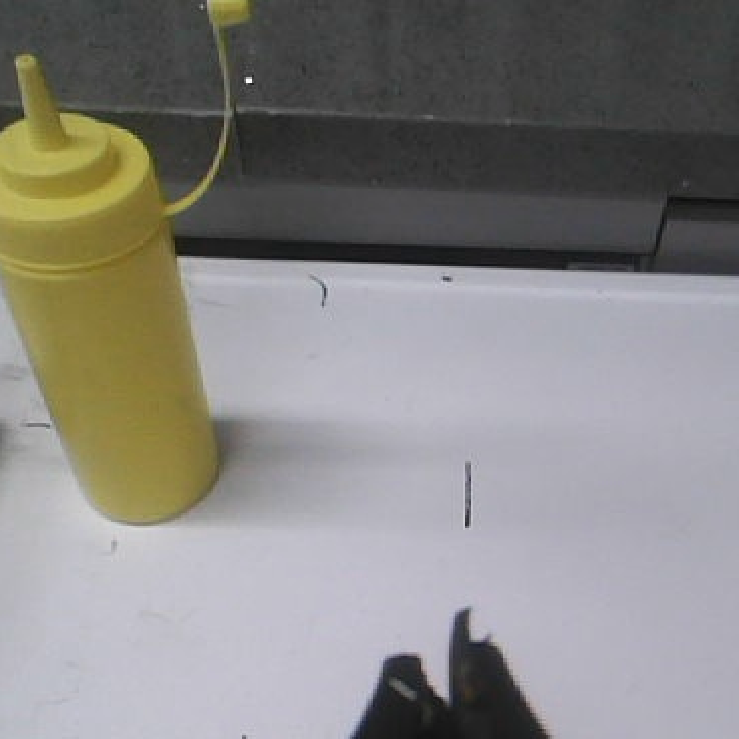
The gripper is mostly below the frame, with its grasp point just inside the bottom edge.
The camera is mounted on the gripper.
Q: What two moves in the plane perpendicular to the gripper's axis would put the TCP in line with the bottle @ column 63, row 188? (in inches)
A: 4.7 inches left / 1.6 inches up.
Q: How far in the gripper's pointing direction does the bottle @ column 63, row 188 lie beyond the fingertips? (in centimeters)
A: 22.7 centimeters.
